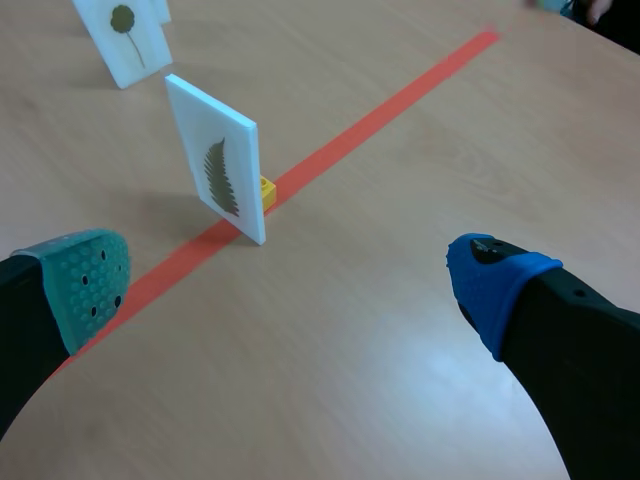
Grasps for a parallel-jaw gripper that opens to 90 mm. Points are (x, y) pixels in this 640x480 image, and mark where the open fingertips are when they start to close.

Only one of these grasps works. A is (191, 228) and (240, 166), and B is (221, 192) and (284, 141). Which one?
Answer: B

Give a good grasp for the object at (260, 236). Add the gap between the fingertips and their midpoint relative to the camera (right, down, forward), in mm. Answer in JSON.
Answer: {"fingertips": [[166, 102], [268, 182]], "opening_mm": 90, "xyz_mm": [-66, -58, 231]}

